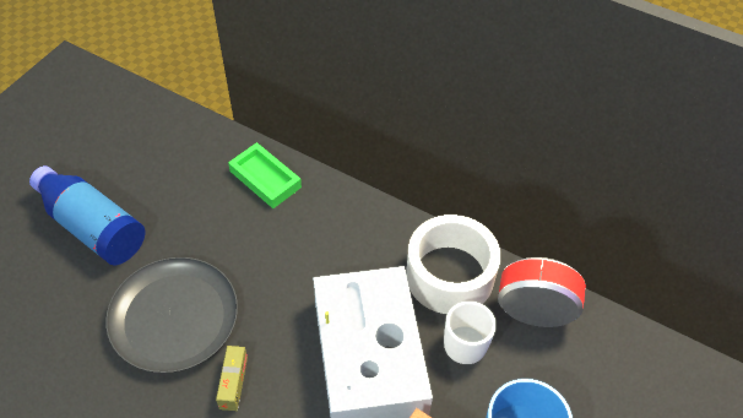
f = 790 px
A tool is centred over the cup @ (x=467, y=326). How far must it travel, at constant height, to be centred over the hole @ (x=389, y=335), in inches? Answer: 3.3
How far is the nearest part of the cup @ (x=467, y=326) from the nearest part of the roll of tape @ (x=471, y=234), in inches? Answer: 0.5
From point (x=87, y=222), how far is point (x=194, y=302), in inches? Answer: 5.7
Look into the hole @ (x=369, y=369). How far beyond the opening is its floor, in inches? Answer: 1.3
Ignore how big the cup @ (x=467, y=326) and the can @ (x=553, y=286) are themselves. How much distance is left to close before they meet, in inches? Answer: 0.9
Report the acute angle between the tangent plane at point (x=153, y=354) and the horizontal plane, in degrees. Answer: 2
